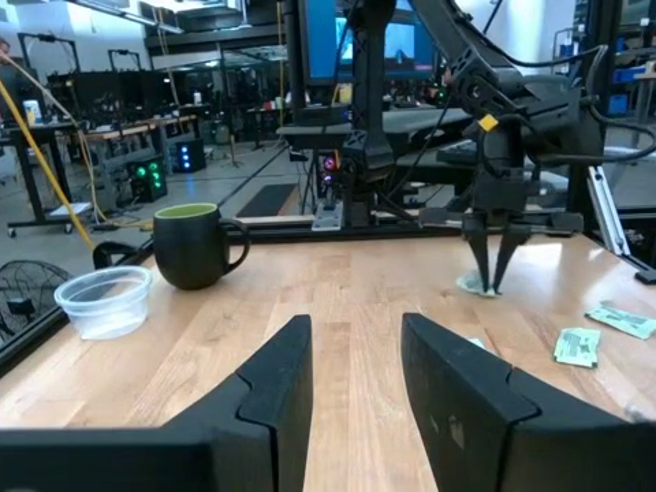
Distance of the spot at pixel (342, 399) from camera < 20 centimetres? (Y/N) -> N
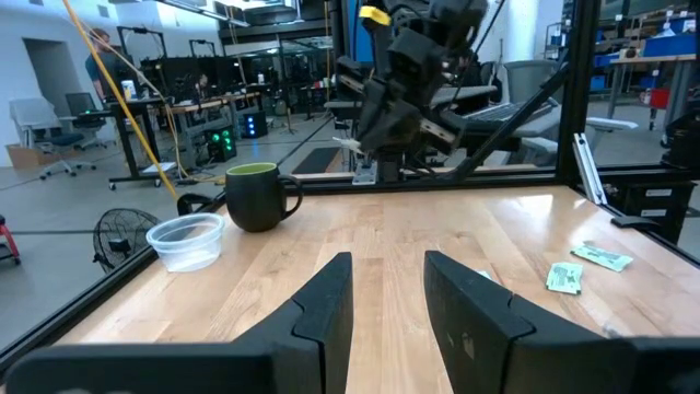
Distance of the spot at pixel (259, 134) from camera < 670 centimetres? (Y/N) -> Y
